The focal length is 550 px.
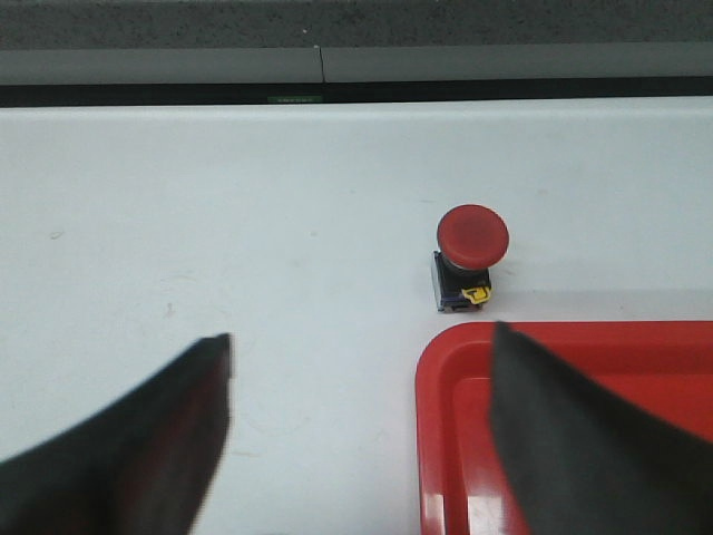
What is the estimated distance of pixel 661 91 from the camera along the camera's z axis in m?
0.408

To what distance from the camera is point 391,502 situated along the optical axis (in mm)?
294

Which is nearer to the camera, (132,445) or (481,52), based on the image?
(132,445)

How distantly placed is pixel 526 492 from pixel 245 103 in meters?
0.376

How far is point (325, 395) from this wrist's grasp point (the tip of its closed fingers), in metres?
0.212

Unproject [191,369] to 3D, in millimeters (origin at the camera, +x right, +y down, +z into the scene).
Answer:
(-28, 21, 94)

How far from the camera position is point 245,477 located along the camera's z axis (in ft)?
0.991

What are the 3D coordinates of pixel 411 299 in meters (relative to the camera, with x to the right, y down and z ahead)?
(0.034, 0.034, 0.346)

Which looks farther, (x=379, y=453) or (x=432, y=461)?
(x=379, y=453)

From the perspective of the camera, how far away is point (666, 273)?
34.7 cm

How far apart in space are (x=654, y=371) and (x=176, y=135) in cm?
34.8

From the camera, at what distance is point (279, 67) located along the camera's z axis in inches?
15.41

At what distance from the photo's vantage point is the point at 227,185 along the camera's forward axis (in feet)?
1.273

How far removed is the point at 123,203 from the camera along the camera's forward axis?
0.382 m

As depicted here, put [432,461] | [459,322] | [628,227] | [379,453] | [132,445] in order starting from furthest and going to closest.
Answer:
1. [628,227]
2. [459,322]
3. [379,453]
4. [432,461]
5. [132,445]

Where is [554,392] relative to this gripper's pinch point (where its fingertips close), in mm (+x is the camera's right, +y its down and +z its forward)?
(31, -10, -30)

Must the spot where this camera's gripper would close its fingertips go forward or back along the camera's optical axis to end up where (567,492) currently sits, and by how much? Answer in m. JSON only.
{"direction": "back", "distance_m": 0.035}

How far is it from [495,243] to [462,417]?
10.2 centimetres

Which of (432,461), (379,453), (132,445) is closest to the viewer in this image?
(132,445)

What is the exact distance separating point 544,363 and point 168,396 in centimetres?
6.2

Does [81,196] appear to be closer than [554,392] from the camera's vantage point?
No

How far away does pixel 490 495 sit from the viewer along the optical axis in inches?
11.52

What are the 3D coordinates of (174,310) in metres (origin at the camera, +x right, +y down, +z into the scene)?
(-0.115, 0.041, 0.347)

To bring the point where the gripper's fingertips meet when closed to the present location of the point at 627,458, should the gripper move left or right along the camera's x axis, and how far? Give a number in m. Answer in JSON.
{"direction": "right", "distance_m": 0.033}

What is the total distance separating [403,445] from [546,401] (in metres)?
0.235

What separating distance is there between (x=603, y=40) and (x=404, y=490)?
302 mm

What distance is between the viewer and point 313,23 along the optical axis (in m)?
0.350
